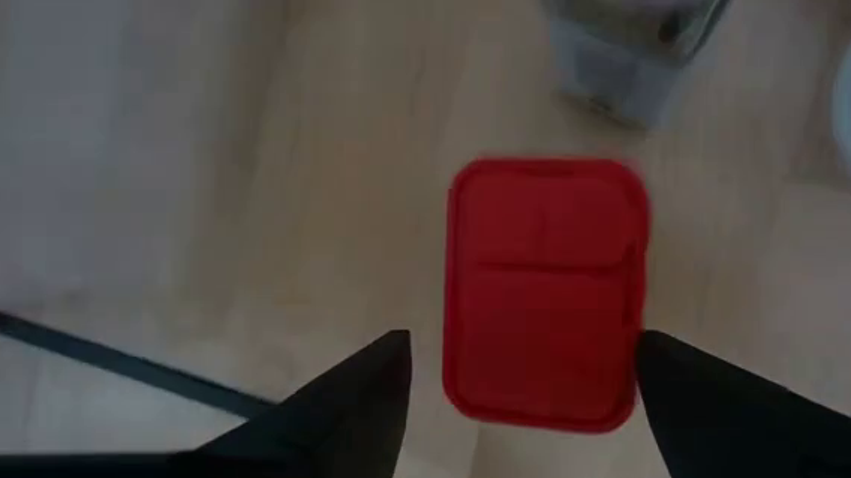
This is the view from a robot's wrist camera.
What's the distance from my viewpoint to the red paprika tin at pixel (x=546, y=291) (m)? around 0.113 meters
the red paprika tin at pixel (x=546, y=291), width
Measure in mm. around 47 millimeters
